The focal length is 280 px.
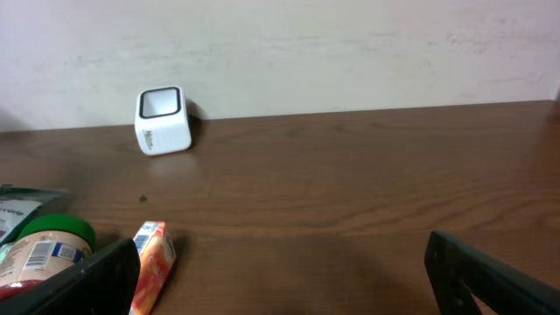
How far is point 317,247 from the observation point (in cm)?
29.7

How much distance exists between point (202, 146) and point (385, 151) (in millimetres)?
310

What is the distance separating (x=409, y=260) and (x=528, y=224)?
0.478 ft

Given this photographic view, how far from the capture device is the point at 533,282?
0.07 meters

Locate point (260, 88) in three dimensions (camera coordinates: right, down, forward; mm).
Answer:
(-34, -135, 568)

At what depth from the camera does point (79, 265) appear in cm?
7.0

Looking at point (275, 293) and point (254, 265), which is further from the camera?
point (254, 265)

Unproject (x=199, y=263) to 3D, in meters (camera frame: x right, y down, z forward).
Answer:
(-0.080, 0.110, 0.291)

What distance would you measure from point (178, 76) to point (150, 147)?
0.16 metres

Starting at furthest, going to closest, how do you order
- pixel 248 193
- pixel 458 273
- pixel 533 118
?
pixel 533 118 → pixel 248 193 → pixel 458 273

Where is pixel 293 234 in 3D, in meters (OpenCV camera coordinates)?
(0.018, 0.086, 0.315)

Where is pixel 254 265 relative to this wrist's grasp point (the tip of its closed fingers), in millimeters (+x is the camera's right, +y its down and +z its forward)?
(-23, 75, 190)

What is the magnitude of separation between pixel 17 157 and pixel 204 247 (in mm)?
469

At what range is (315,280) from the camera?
264mm

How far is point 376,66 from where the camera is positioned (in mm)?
537

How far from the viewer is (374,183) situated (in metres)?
0.38

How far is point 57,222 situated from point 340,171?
335 millimetres

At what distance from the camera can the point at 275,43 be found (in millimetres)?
520

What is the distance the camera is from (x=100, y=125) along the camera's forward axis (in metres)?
0.62

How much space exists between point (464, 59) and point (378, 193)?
1.175 ft

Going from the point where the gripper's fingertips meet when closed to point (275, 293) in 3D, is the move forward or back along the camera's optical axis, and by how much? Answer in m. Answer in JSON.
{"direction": "forward", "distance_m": 0.162}

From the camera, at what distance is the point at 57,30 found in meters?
0.52

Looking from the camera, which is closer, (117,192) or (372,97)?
(117,192)

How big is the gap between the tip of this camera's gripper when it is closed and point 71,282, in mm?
56

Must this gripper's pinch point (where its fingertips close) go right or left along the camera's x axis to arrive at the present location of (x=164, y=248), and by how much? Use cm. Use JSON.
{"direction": "left", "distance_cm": 10.5}

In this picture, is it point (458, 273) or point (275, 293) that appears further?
point (275, 293)

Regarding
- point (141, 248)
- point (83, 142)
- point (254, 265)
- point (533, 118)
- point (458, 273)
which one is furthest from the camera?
point (83, 142)
